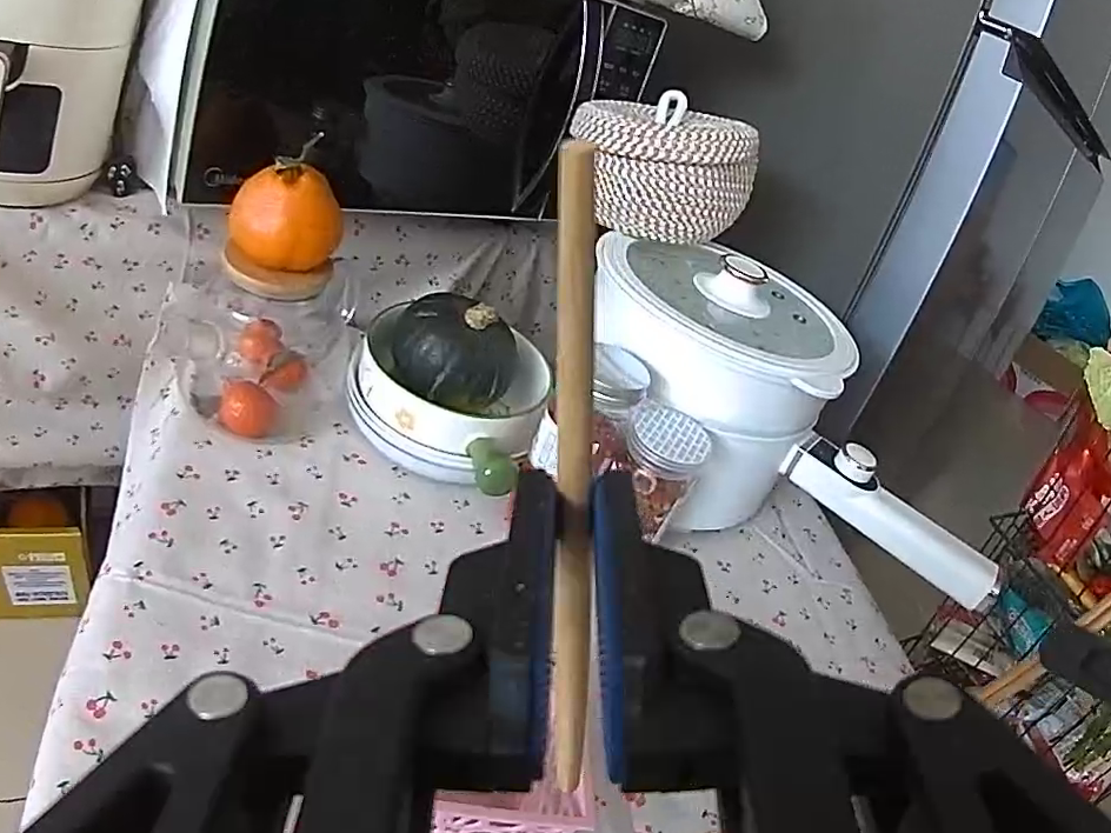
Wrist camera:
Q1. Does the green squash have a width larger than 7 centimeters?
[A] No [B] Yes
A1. B

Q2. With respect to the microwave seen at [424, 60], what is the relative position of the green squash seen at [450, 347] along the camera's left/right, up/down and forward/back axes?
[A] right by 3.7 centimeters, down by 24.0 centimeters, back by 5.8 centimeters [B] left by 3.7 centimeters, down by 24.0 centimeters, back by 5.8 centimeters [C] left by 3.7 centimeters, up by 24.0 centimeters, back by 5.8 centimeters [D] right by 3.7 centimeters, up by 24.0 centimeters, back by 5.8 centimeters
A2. A

